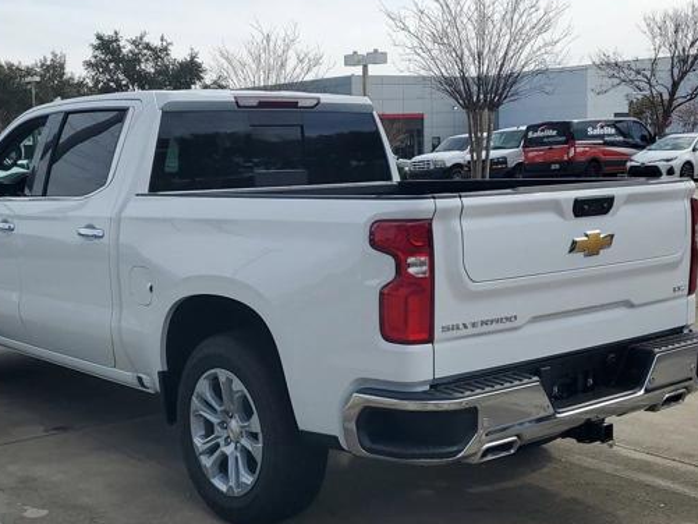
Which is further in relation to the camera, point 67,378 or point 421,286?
point 67,378

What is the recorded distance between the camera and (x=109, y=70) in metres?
52.1

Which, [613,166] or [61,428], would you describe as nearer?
[61,428]

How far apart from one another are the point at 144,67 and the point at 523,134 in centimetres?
2735

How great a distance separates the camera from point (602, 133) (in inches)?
1179

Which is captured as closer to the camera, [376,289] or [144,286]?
[376,289]

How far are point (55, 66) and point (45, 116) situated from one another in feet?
177

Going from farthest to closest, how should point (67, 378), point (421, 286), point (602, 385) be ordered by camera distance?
point (67, 378)
point (602, 385)
point (421, 286)

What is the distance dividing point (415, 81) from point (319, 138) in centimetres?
5427

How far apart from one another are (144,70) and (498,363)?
165 ft

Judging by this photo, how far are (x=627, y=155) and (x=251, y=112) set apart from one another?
26065 mm

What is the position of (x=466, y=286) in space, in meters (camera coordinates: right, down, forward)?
(0.43, 0.09, 3.82)

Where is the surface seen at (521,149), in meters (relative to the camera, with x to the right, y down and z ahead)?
(4.90, -3.18, 29.67)

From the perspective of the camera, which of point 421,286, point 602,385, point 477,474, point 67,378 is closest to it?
point 421,286

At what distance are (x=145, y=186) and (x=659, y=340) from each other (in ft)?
8.39

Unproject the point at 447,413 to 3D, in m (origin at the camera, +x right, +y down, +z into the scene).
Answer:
(0.36, 0.55, 3.74)

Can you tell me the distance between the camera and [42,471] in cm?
537

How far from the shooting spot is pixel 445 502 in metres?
4.95

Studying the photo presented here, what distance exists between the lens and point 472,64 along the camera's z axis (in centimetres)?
2684

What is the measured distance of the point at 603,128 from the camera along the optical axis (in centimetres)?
3005

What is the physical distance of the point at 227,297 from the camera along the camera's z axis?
4432mm

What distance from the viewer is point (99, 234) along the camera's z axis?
520 cm

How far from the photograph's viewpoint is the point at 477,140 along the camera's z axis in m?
26.4
